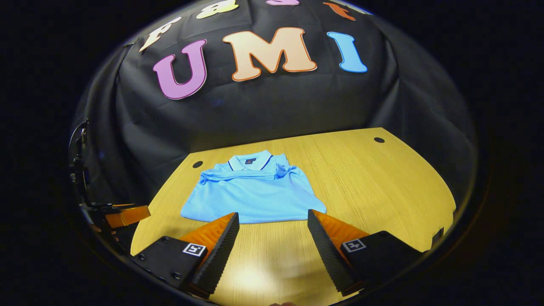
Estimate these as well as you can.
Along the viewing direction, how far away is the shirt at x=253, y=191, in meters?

0.362 meters

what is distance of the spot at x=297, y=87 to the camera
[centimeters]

49.4 centimeters

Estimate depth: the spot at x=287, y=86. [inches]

19.2 inches

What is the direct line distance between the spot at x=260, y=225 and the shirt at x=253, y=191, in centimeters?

12.1 centimeters

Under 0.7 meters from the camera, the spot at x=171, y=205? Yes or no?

yes

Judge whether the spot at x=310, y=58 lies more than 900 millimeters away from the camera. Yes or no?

no

